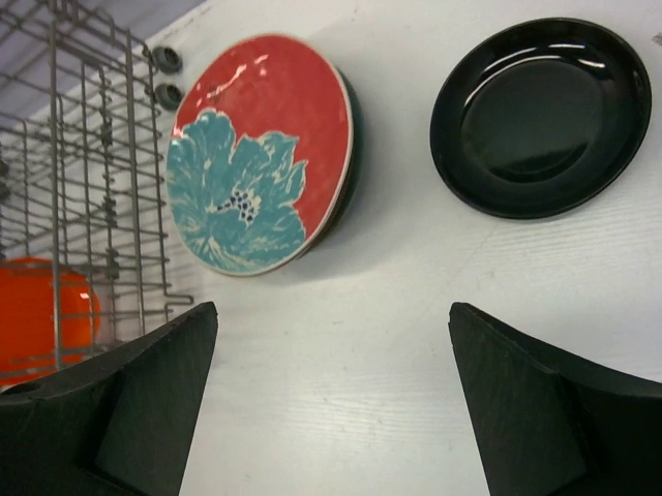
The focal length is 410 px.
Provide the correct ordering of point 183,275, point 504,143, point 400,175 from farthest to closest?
1. point 183,275
2. point 400,175
3. point 504,143

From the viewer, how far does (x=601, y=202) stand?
0.972 ft

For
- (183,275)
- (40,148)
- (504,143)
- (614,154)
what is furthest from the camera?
(40,148)

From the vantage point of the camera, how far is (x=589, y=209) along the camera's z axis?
300 millimetres

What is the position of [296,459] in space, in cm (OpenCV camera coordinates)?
(-4.1, 21.2, 41.1)

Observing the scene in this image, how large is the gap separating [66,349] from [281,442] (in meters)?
0.28

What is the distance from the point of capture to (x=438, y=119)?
1.100 ft

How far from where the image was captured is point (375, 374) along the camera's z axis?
37.5 centimetres

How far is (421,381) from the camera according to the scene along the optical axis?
35.4 cm

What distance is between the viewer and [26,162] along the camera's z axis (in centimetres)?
69.5

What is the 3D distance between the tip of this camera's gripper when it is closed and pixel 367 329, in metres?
0.24

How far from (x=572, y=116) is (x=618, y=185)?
2.38 inches

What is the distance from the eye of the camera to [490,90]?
327 millimetres

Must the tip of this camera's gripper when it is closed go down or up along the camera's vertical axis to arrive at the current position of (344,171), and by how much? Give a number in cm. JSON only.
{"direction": "up", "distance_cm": 8.3}

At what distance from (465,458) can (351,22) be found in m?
0.42

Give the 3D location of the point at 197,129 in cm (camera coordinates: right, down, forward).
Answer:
(-13.9, -12.1, 40.5)

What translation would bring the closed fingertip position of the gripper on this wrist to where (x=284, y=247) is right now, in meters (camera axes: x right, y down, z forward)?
(-0.040, -0.026, 0.185)

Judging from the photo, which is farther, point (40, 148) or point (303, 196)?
point (40, 148)

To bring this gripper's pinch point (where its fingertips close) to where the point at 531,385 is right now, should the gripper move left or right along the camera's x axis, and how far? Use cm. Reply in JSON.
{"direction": "right", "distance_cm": 4.4}

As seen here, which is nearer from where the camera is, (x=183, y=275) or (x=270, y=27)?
(x=270, y=27)

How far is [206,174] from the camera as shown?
1.318 feet

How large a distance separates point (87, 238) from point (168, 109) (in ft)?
0.78

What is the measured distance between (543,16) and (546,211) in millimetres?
162

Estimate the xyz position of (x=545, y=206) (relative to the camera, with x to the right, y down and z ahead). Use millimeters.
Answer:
(154, -33, 298)

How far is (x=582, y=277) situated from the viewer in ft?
0.98

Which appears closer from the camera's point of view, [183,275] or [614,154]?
[614,154]

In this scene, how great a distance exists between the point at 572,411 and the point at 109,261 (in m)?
0.58
